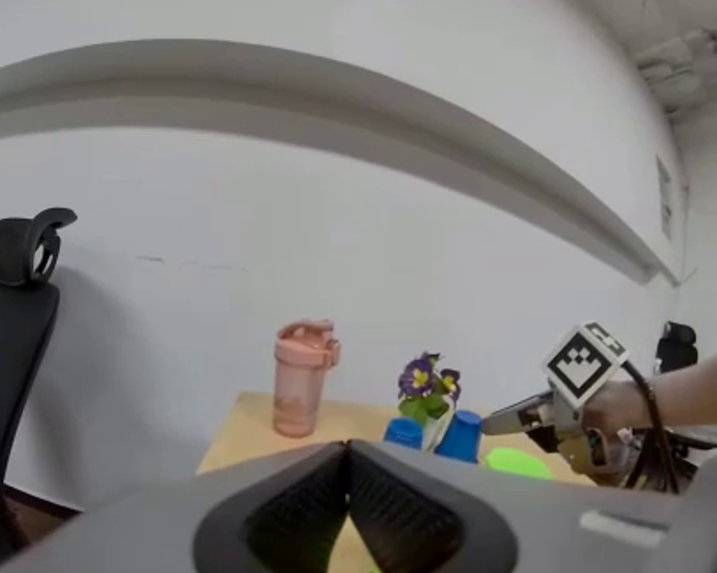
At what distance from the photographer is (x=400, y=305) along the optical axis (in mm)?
756

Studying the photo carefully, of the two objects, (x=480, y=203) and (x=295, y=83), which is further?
(x=480, y=203)

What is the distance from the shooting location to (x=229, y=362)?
0.62 meters

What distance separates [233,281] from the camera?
61.4 cm

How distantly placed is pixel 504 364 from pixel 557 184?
69.7cm

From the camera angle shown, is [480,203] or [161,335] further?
[480,203]

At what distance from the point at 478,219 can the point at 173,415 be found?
108.9 cm

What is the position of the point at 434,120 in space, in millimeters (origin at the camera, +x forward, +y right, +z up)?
(690, 217, 469)

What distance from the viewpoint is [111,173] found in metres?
0.50

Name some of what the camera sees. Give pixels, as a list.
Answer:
- black office chair [7,342]

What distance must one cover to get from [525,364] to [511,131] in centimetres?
82.7

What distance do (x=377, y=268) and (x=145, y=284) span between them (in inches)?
24.07

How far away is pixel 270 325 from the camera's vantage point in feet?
2.12

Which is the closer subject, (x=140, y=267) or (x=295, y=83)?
(x=140, y=267)

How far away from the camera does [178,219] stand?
566 mm

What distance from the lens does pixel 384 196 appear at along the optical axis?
72.8 centimetres

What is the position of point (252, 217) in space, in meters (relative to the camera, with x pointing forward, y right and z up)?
(0.623, -0.259, 0.175)

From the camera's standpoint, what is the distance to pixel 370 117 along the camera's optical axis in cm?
70.5
